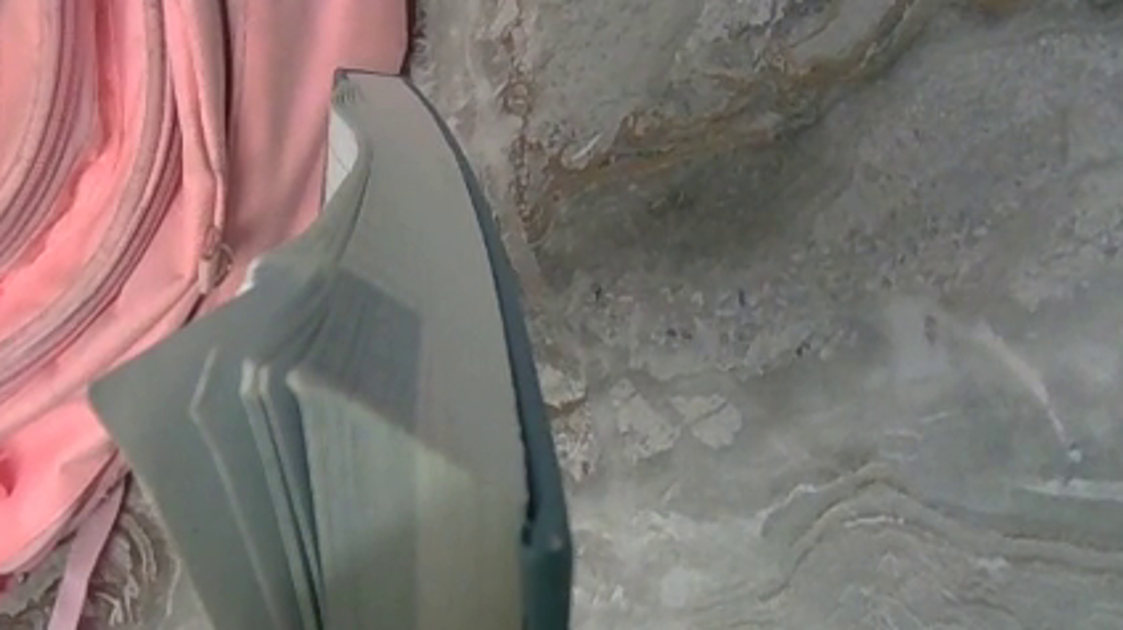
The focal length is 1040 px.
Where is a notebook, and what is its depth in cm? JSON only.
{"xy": [337, 443], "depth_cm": 5.8}
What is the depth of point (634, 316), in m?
0.25
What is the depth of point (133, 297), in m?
0.28
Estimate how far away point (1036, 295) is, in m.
0.20
